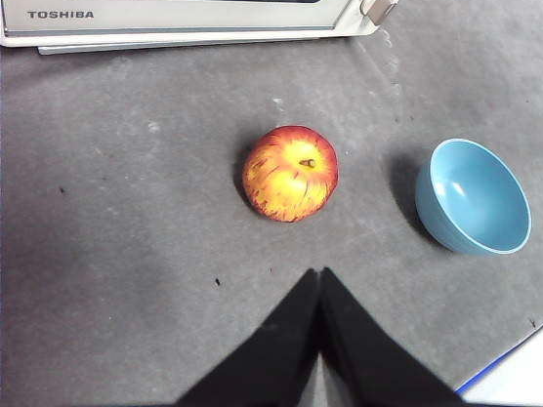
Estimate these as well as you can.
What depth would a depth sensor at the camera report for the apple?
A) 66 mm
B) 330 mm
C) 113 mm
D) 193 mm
B
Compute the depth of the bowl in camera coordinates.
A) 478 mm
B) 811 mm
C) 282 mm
A
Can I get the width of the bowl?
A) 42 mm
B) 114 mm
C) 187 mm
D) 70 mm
B
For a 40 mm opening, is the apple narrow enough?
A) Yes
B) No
B
